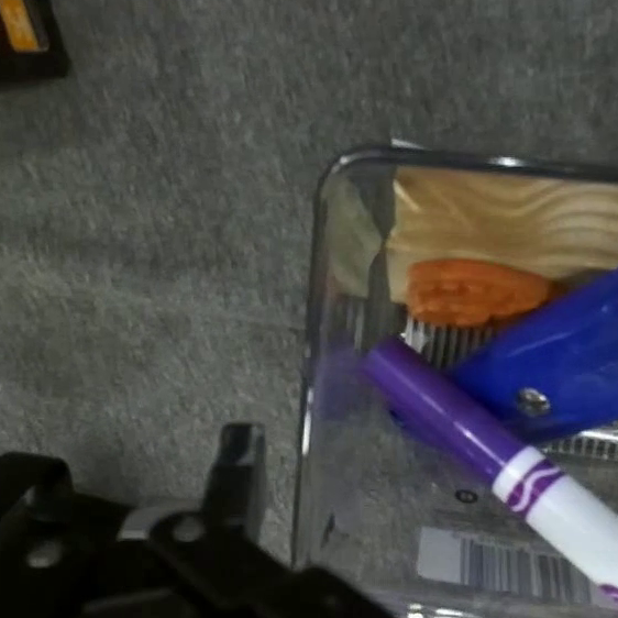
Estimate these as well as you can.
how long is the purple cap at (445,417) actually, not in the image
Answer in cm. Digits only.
4.2
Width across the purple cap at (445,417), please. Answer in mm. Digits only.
15
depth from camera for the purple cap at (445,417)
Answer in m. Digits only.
0.186
